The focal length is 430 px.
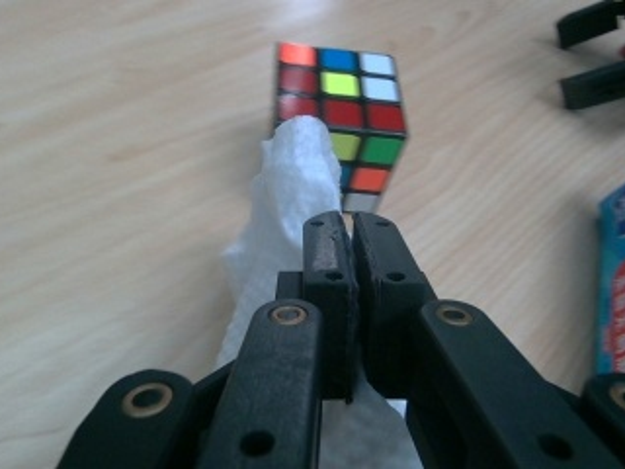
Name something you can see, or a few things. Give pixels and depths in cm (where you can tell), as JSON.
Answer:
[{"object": "wipe", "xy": [295, 186]}, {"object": "puzzle cube", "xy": [352, 118], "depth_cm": 17.6}]

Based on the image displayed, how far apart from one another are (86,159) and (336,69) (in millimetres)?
134

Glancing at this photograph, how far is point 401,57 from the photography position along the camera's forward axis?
0.993 ft

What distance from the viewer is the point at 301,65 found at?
190 millimetres

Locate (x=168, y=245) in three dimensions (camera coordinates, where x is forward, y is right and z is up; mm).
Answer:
(195, -67, -5)

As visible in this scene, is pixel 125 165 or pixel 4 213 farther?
pixel 125 165

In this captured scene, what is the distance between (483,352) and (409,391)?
24 millimetres

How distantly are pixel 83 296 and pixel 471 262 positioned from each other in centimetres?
18.1

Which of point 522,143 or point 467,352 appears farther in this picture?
point 522,143

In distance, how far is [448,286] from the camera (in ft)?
0.672

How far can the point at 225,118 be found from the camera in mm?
245

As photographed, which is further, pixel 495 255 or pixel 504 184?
pixel 504 184

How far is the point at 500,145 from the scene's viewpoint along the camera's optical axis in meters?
0.266

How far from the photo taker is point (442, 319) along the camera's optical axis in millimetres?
69

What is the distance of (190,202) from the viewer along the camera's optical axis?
21.0 centimetres

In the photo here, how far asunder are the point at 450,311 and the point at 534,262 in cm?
17.5

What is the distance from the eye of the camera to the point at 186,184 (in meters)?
0.216

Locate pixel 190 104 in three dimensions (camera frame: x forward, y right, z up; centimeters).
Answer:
(24.8, -7.2, 7.6)
